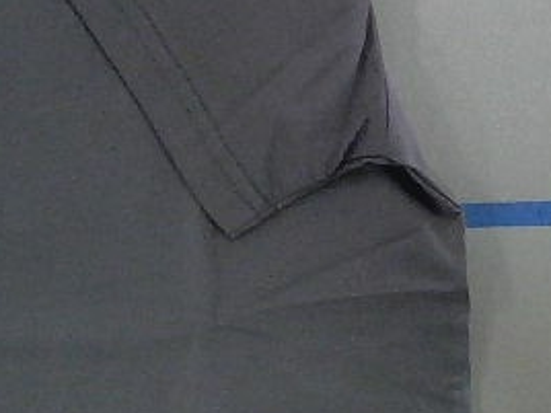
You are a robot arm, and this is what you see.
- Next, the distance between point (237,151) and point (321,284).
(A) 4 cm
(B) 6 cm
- B
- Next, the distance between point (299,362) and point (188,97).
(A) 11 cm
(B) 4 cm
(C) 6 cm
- A
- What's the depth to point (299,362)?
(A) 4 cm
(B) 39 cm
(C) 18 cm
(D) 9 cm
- B
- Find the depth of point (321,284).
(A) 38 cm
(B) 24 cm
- A
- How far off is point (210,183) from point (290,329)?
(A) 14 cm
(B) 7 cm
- B
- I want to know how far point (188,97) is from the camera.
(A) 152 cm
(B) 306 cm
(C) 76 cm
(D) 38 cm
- D
